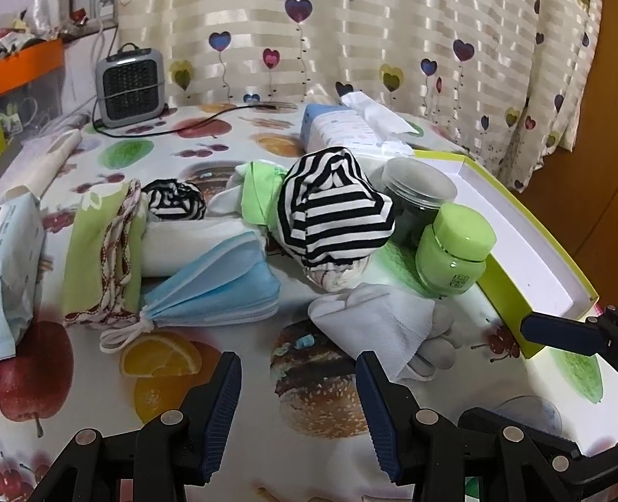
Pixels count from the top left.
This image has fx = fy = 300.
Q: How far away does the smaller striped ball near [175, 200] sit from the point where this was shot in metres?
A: 0.240m.
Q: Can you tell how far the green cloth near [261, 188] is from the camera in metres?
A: 0.218m.
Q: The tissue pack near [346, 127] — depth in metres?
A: 0.286m.
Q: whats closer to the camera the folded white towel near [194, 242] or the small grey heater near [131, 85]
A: The folded white towel.
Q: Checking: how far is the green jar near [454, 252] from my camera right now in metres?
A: 0.202m.
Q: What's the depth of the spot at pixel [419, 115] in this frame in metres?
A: 0.722m.
